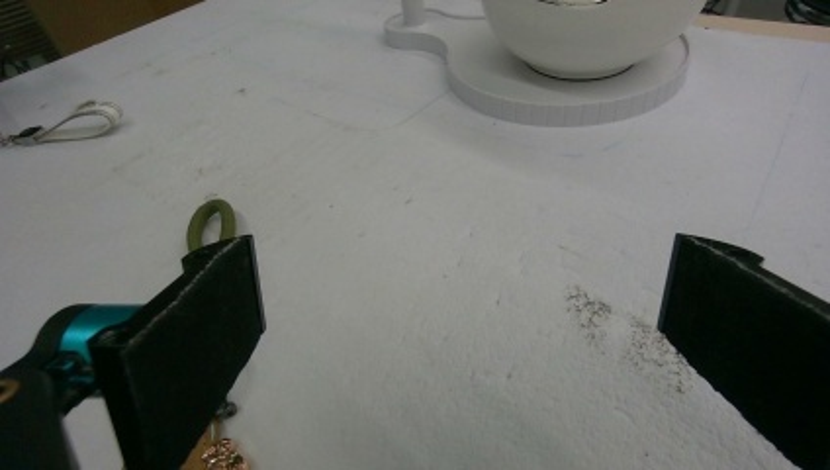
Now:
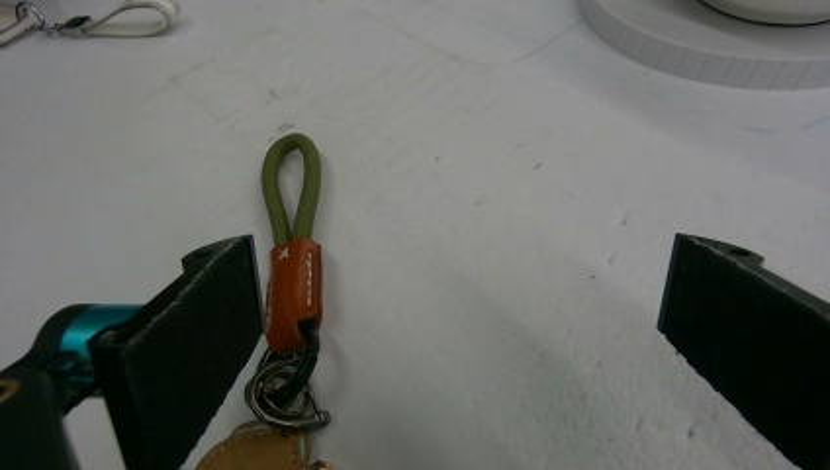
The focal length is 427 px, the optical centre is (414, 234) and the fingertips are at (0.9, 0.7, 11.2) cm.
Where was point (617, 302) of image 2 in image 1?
[462, 292]
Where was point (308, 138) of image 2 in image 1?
[226, 201]
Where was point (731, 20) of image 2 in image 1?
[548, 79]
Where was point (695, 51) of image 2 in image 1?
[524, 104]
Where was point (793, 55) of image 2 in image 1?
[588, 100]
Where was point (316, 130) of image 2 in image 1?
[234, 195]
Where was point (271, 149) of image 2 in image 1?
[195, 214]
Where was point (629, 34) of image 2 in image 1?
[478, 96]
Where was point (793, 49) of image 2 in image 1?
[588, 96]
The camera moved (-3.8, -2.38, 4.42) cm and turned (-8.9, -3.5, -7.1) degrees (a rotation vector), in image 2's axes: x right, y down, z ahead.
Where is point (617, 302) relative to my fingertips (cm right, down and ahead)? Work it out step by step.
Match in image 1: (462, 292)
Lens distortion: small
Without the rotation = (462, 292) rotated by (8.9, 3.5, 7.1) degrees = (485, 233)
Parallax in x = 485 - 617 = -132 px
Pixels from centre = 485 - 414 = 71 px
Depth = (focal length * move right - pixels from centre * move ahead) / parallax = (427 * (-3.8) - 71 * 4.42) / (-132) = (-1622.6 - 313.82) / (-132) = -1936.42 / (-132) = 14.7 cm
Right of the camera = (x - centre x) * depth / focal length = (617 - 414) * 14.7 / 427 = 7.0 cm
Down from the camera = (y - centre y) * depth / focal length = (302 - 234) * 14.7 / 427 = 2.3 cm
Offset = (right, down, depth) - fingertips = (7.0, 2.3, 14.7) - (0.9, 0.7, 11.2) = (6.1, 1.6, 3.5) cm
Would the fingertips close on that exact spot? no
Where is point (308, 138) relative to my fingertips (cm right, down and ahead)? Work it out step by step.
Match in image 1: (226, 201)
Lens distortion: small
Without the rotation = (226, 201) rotated by (8.9, 3.5, 7.1) degrees = (261, 113)
Parallax in x = 261 - 308 = -47 px
Pixels from centre = 261 - 414 = -153 px
Depth = (focal length * move right - pixels from centre * move ahead) / parallax = (427 * (-3.8) - (-153) * 4.42) / (-47) = (-1622.6 - (-676.26)) / (-47) = -946.34 / (-47) = 20.1 cm
Right of the camera = (x - centre x) * depth / focal length = (308 - 414) * 20.1 / 427 = -5.0 cm
Down from the camera = (y - centre y) * depth / focal length = (138 - 234) * 20.1 / 427 = -4.5 cm
Offset = (right, down, depth) - fingertips = (-5.0, -4.5, 20.1) - (0.9, 0.7, 11.2) = (-5.9, -5.2, 8.9) cm
Would the fingertips close on that exact spot? no
